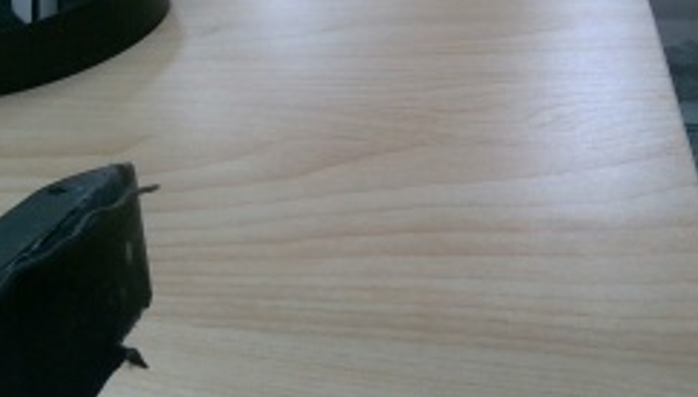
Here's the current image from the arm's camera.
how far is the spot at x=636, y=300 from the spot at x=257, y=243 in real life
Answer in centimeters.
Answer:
10.9 centimetres
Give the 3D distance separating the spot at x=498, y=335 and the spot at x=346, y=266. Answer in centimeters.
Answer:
4.8 centimetres
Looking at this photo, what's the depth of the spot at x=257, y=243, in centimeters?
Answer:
19.5 centimetres
